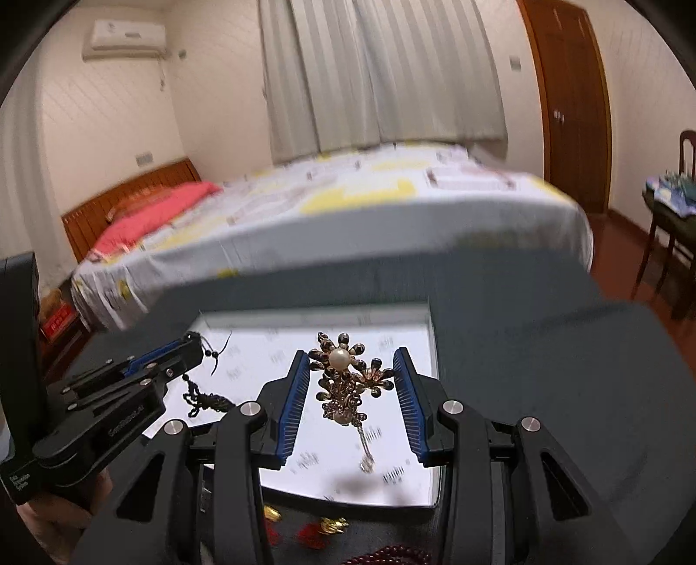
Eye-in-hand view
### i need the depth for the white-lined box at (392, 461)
The distance from the camera to the white-lined box at (392, 461) is 17.9 cm.

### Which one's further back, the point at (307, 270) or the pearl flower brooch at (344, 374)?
Of the point at (307, 270) and the pearl flower brooch at (344, 374), the more distant from the viewpoint is the point at (307, 270).

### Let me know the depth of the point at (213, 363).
The point at (213, 363) appears at a camera distance of 31.0 cm.

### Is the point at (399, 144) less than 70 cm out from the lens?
No

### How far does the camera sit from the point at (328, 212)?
Looking through the camera, the point at (328, 212) is about 50.9 cm away.

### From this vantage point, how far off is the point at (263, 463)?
Relative to the camera, the point at (263, 463) sits at a depth of 6.1 cm.

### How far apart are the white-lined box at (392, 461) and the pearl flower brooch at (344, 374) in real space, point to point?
A string stretched from the white-lined box at (392, 461) to the pearl flower brooch at (344, 374) would measure 11.7 cm.

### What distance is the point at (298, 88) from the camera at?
Judging by eye, the point at (298, 88) is 142.4 cm from the camera.

